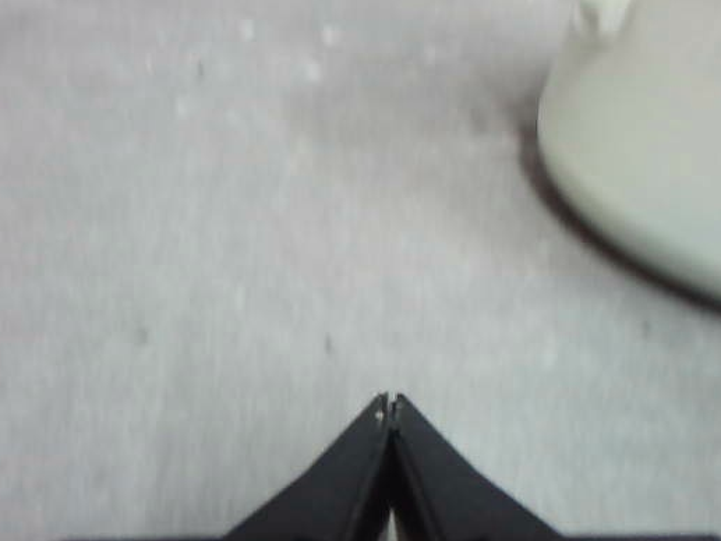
Query: the depth at point 559,481?
Result: About 0.217 m.
Query: camera to point 416,137 distance pls
Result: About 0.396 m.
Query: Compute the depth of point 81,294 in camera coordinates.
Result: About 0.260 m.
Query: Depth of point 179,137 minus depth of point 651,478?
Result: About 0.140 m.
Query: Of the two, point 718,421 and point 522,17, which is closest to the camera?
Result: Point 718,421.
